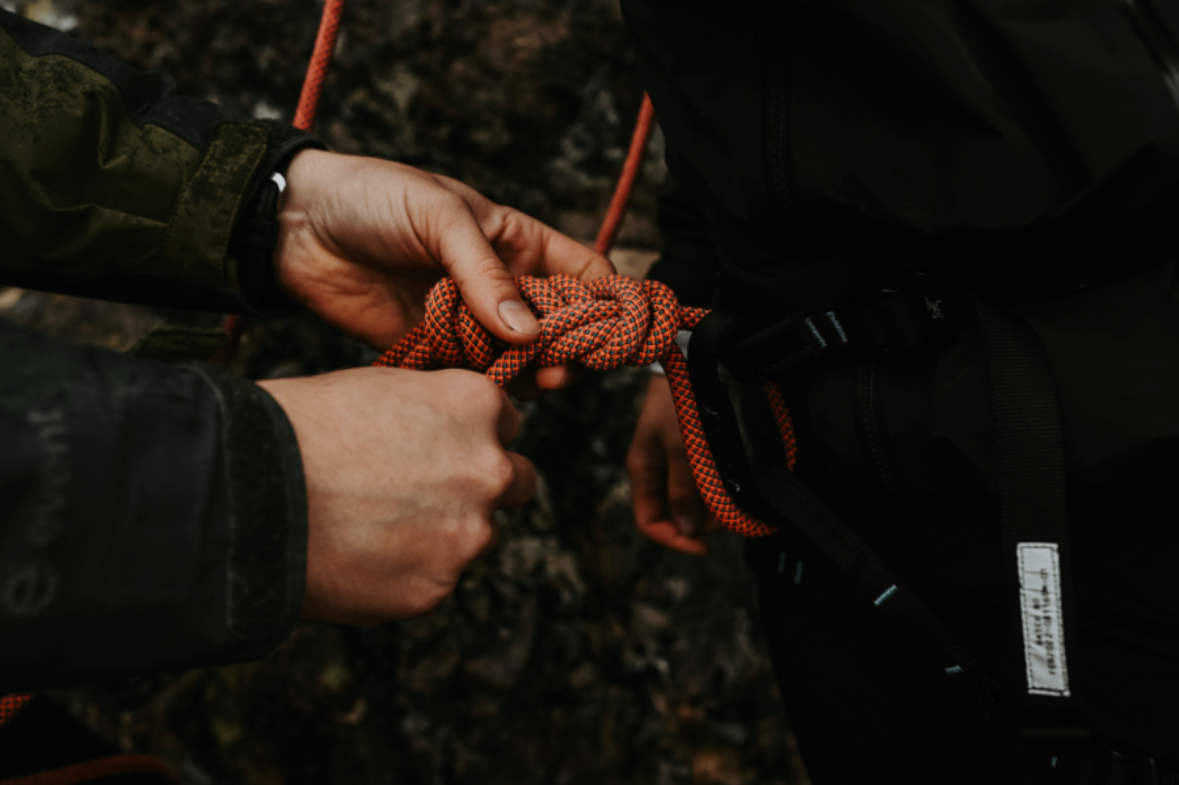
I'd like the distance from the camera to the jacket cuff at (260, 519). Report lengths in millimeters.
Answer: 251
The white label tag at (1043, 618) and the black webbing strap at (1035, 525): distance in millimeters?
Answer: 42
Using depth, how far is the jacket cuff at (260, 519) from pixel (763, 155) in millimeters?
Answer: 244
From this vantage point, how far off is the white label tag at (1043, 618) in millimeters?
Answer: 298
How far away does the black webbing strap at (1035, 525) sit from the point where this was shot in millimeters?
Answer: 288
